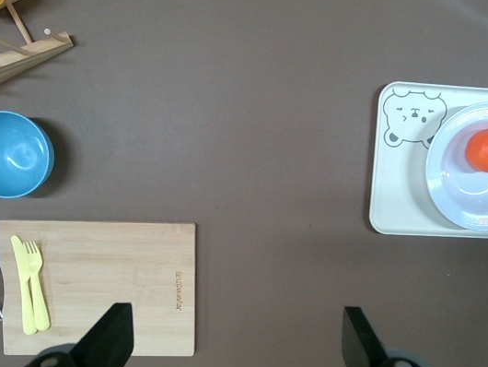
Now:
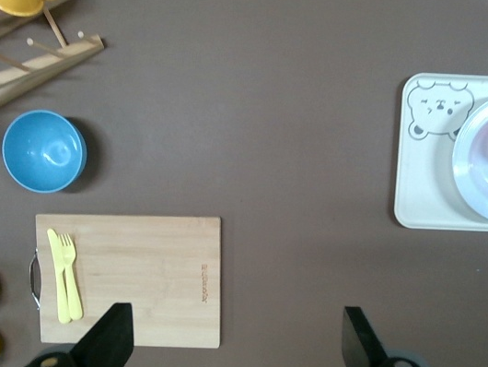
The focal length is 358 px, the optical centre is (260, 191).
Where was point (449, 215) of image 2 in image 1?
[422, 221]
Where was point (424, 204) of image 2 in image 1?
[398, 210]
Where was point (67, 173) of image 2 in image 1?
[33, 177]
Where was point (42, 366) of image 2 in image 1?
on the gripper
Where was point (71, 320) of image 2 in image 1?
[37, 331]
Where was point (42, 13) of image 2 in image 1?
[5, 6]
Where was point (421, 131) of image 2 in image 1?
[396, 138]
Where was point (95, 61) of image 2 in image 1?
[63, 59]
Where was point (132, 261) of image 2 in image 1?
[102, 269]
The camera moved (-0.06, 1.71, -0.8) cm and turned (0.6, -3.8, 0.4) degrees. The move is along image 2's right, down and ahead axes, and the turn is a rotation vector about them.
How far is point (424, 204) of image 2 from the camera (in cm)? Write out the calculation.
In image 1: (398, 210)
Lens distortion: small
Corrected for the turn = (398, 210) rotated by (-0.6, 3.8, -0.4) degrees = (426, 213)
Shift in y = 213 - 204 = 9 px, too small to triangulate
Depth by eye: about 62.5 cm
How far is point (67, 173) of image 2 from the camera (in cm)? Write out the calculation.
In image 1: (33, 177)
Lens distortion: small
Corrected for the turn = (33, 177) rotated by (-0.6, 3.8, -0.4) degrees = (65, 183)
Shift in y = 183 - 173 = 10 px
Pixels from centre = 183 - 191 = -8 px
Depth = (focal length * move down - pixels from centre * move ahead) / shift = (358 * 1.71 - (-8) * (-0.8)) / 10 = (612.18 - 6.4) / 10 = 605.78 / 10 = 60.6 cm
